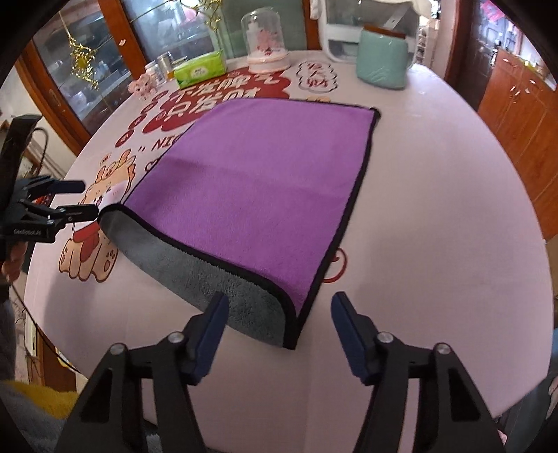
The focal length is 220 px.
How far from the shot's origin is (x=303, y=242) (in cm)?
19.5

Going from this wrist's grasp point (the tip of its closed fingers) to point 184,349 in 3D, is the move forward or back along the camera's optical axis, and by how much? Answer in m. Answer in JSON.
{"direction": "back", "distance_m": 0.059}

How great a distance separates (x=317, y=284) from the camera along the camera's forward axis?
0.177 m

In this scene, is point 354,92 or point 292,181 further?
point 354,92

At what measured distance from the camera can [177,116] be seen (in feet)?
1.170

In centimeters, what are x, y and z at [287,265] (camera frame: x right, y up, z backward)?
(0.7, -2.3, -18.7)

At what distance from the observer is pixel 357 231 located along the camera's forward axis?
0.196m

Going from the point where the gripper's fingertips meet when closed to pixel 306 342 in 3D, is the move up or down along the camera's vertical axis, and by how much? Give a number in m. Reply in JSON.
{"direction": "down", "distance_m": 0.048}

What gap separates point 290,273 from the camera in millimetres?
184

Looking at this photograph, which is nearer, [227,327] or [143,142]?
[227,327]

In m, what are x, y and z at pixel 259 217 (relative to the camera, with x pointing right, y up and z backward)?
(-0.020, 0.022, -0.212)

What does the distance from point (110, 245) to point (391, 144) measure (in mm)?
418

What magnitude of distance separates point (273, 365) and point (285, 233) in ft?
0.390

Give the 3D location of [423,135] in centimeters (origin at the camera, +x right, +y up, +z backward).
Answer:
(22.4, 16.2, -24.8)

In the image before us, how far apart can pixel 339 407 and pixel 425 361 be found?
0.114 meters

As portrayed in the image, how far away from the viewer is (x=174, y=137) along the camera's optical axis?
0.316 m

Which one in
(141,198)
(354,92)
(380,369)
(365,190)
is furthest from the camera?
(354,92)

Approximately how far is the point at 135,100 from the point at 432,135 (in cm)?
86.9

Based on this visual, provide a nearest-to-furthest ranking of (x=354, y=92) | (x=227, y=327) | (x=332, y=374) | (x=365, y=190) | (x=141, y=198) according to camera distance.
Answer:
(x=332, y=374), (x=227, y=327), (x=365, y=190), (x=141, y=198), (x=354, y=92)

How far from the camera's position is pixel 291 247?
19.4 centimetres

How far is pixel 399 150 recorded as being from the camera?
237 millimetres

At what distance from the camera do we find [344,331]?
0.305ft

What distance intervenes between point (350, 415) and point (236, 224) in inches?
8.31

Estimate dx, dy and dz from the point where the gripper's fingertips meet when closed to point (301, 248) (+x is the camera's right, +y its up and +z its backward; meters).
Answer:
(0.019, 0.028, -0.063)

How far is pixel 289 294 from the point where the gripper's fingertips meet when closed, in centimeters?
4.7

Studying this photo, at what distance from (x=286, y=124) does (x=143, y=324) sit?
1.022 feet

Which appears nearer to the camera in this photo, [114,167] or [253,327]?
[253,327]
